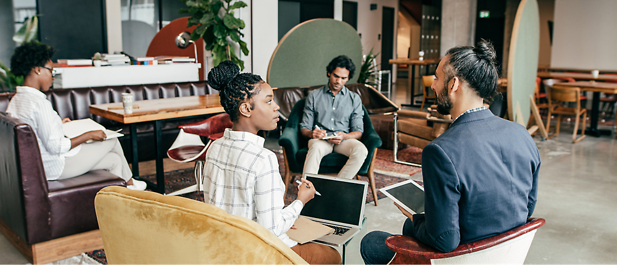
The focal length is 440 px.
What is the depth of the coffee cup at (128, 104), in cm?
325.0
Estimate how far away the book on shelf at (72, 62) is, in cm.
460.5
